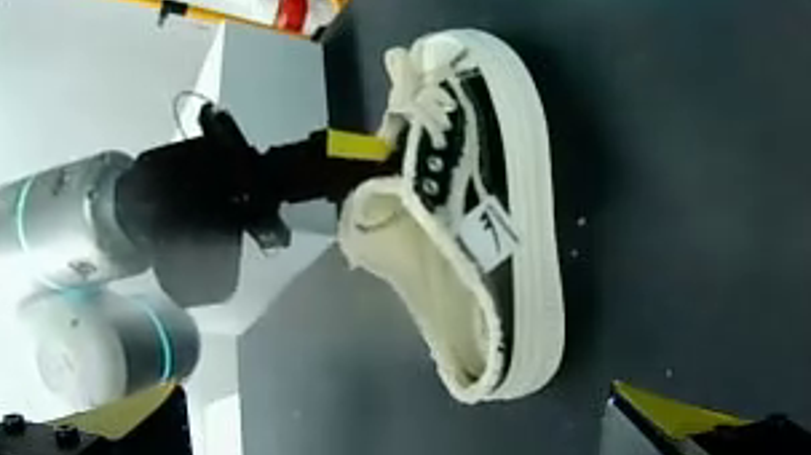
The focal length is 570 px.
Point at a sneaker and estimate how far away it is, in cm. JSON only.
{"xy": [459, 231], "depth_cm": 32.1}
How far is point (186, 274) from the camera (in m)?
0.344
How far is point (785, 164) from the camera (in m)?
0.215
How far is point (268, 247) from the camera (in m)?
0.410
